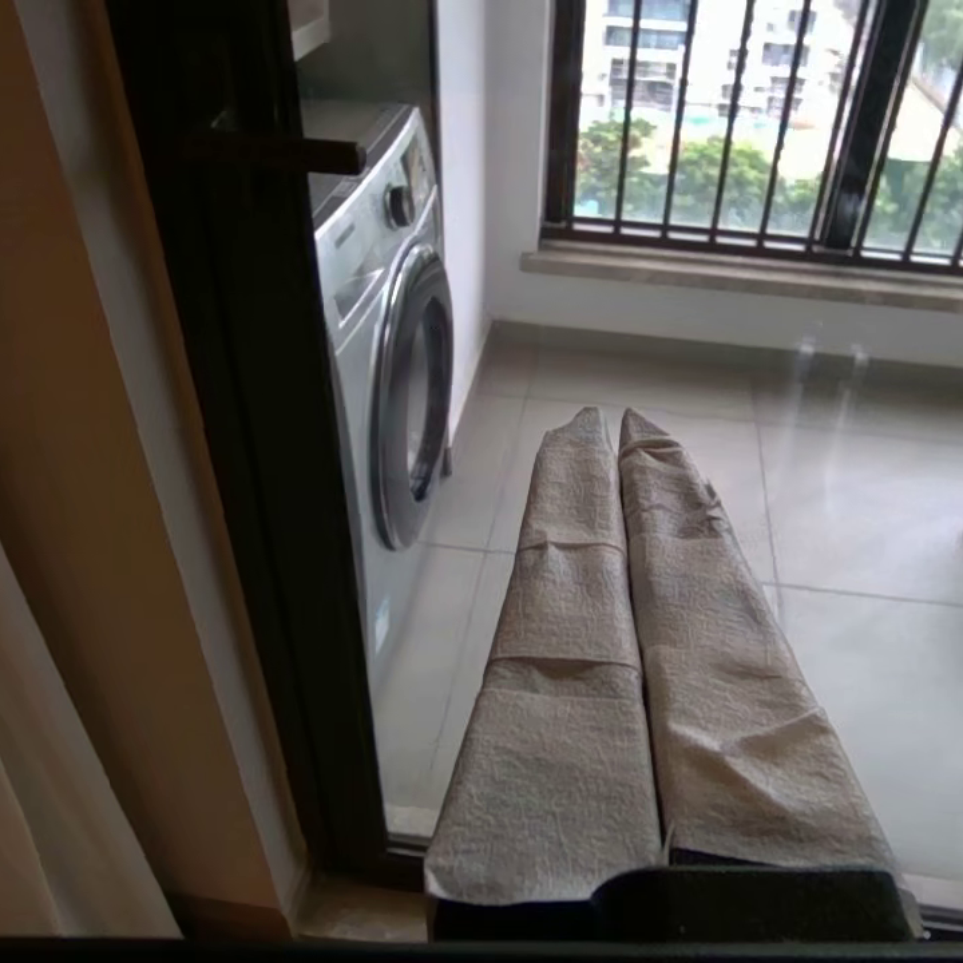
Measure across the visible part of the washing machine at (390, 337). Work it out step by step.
Real size ≈ 75.5 cm
Edge pixels: (364, 105), (417, 576)
Size in pixels = √((417 - 364)² + (576 - 105)²) = 474 px
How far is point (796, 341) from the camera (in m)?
2.06
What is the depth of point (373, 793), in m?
1.07
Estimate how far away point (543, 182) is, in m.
1.94
